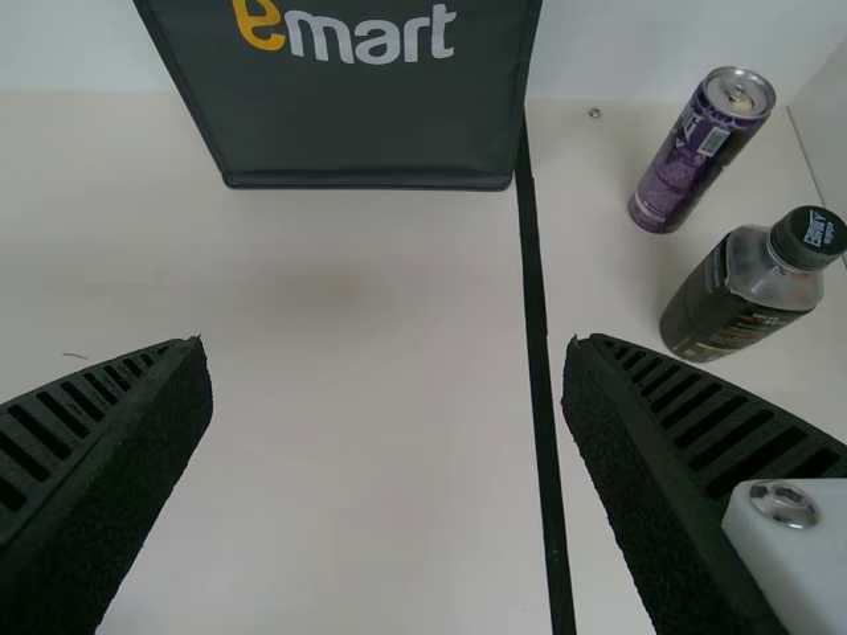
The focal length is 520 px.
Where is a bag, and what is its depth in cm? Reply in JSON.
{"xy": [359, 126], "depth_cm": 44.6}
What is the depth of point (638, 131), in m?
0.571
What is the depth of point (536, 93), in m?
0.584
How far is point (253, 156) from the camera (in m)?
0.487
